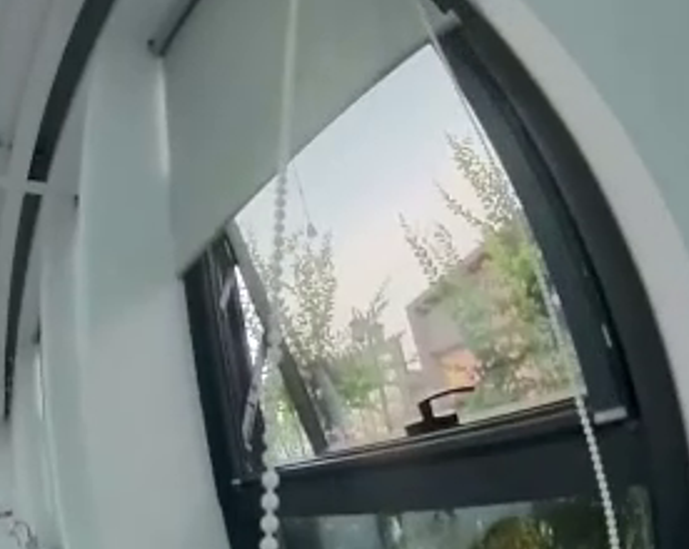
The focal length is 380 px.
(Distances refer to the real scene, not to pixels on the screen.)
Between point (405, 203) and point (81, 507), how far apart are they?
4.881 feet

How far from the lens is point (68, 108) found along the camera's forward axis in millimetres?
1447

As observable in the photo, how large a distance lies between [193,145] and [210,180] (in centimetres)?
16.1

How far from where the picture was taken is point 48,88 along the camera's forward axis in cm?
130.6

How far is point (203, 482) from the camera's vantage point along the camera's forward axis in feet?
2.15

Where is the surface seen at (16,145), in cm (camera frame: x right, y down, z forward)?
(-146.5, -71.3, 143.7)

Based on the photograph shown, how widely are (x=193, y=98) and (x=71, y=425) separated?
1245mm

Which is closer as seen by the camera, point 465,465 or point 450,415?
point 465,465

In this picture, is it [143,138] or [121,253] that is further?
[143,138]

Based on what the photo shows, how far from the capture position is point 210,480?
0.67m

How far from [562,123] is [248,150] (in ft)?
1.85

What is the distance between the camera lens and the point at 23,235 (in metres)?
1.94

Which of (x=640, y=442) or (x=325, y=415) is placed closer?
(x=640, y=442)

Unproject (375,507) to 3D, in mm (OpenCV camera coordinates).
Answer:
(53, 332, 475)

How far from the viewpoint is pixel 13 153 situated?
4.798ft

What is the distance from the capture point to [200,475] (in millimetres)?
660

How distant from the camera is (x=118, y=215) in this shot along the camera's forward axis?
0.83 metres

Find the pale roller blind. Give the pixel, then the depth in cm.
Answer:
[260, 83], 78.1 cm

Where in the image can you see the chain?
[265, 502]
